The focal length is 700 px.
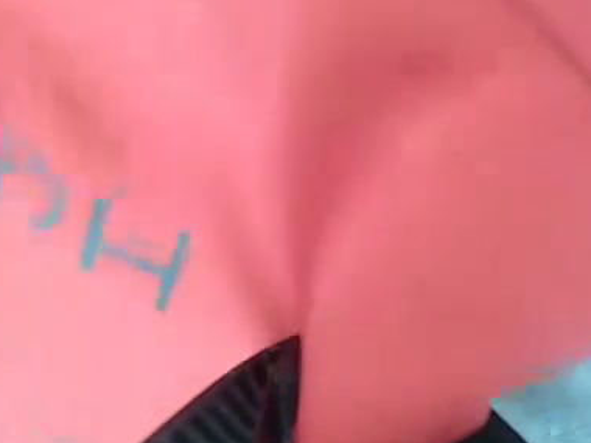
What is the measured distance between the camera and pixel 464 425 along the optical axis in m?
0.105

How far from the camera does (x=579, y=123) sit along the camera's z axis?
118mm

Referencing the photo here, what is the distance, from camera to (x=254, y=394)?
0.114 metres

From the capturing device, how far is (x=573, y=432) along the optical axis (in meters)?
0.173

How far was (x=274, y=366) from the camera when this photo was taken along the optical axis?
0.122m

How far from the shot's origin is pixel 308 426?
117mm
